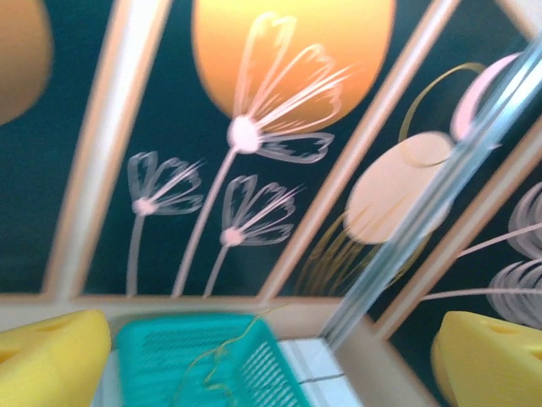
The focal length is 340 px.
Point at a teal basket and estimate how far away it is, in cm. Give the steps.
Position in the image: (158, 348)
Edges: (118, 360), (285, 360)
Span in the image = 285 − 118 = 167 px
Actual span ≈ 26.2 cm
Depth = focal length × actual span / span in the image = 340 × 26.2 / 167 = 53.3 cm
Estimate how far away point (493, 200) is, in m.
0.605
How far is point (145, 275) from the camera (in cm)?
50.2
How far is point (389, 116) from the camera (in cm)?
52.4
